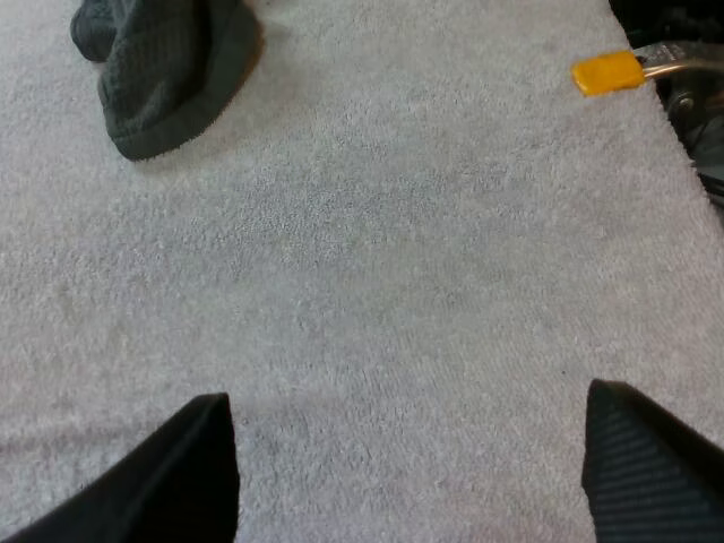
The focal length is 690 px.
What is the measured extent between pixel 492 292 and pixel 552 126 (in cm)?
9.9

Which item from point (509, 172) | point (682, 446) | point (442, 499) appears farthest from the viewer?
point (509, 172)

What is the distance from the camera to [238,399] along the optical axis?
267mm

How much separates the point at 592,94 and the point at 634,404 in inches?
10.87

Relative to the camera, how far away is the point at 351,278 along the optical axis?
0.955 feet

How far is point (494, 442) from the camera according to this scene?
235 millimetres

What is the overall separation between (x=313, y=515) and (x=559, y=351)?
0.342ft

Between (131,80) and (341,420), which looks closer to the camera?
(341,420)

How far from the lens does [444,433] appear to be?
24.1 centimetres

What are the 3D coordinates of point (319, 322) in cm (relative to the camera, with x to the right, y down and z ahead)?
(-2.1, 1.7, 28.1)

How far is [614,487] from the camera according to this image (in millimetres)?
104

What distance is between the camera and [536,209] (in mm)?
294

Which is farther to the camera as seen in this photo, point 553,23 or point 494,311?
point 553,23

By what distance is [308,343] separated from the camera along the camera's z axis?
27.6 centimetres

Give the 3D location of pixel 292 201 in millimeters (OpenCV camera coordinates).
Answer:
(-37, -38, 326)

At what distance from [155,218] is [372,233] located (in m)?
0.11

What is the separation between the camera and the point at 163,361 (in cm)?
28.7

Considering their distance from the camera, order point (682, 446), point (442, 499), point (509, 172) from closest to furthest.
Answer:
point (682, 446)
point (442, 499)
point (509, 172)

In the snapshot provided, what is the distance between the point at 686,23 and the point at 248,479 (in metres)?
0.69

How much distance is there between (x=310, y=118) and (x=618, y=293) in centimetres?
18.5

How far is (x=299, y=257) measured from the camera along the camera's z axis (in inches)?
11.98

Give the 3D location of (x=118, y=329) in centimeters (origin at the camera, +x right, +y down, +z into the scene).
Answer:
(-11.0, 2.1, 30.3)

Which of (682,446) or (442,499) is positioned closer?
(682,446)
